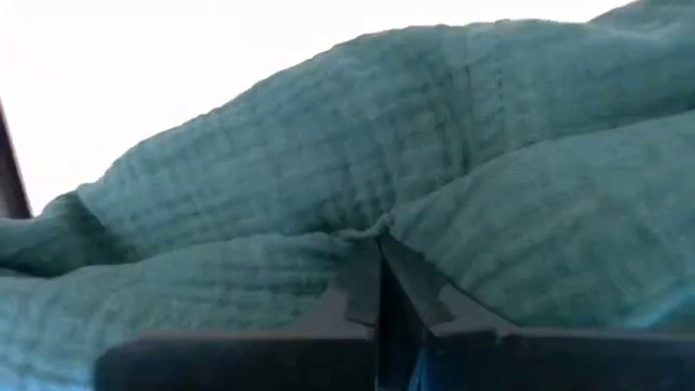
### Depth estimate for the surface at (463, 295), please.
6.7 cm

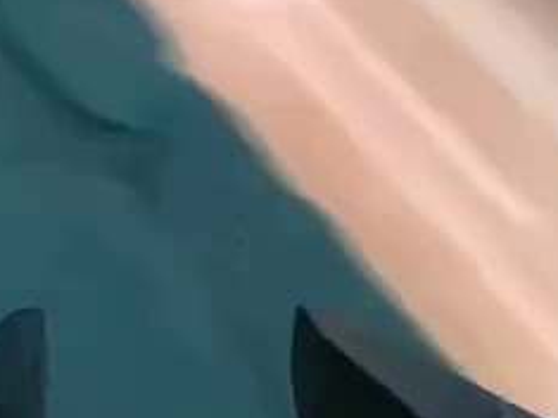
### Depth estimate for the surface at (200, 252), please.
24.8 cm

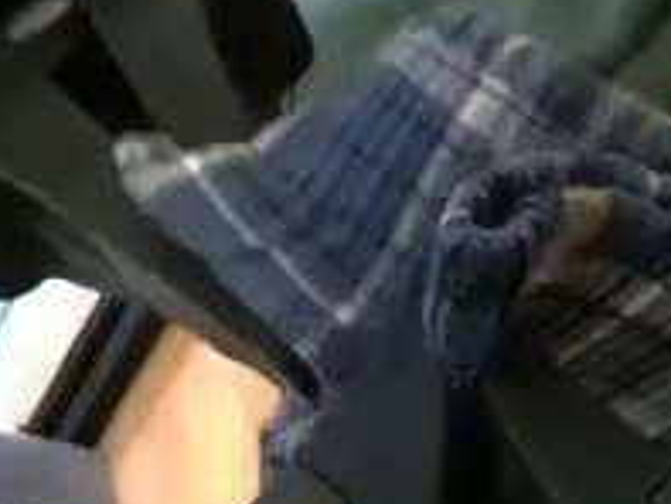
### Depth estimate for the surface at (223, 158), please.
13.4 cm

